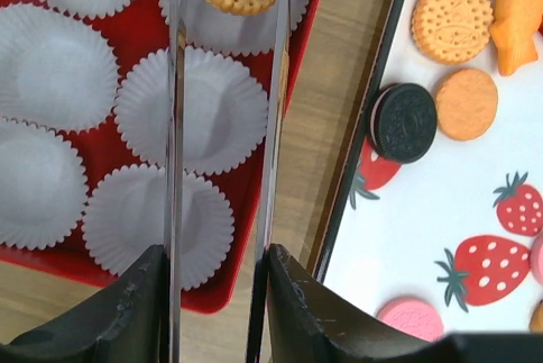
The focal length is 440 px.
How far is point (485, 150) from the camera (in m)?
0.27
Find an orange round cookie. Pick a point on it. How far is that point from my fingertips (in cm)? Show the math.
Where the fingertips would meet: at (216, 255), depth ≈ 14.9 cm
Orange round cookie: at (453, 17), depth ≈ 25.6 cm
Forward = object depth − fingertip depth = 25.6 − 14.9 = 10.7 cm
Right of the fingertips ≈ 13.9 cm
Down from the fingertips ≈ -12.7 cm
Straight-line distance = √(forward² + right² + down²) = √(10.7² + 13.9² + (-12.7)²) = 21.7 cm
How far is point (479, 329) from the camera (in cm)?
28.4
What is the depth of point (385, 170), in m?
0.27
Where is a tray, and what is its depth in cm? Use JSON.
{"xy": [136, 32], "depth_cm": 24.6}
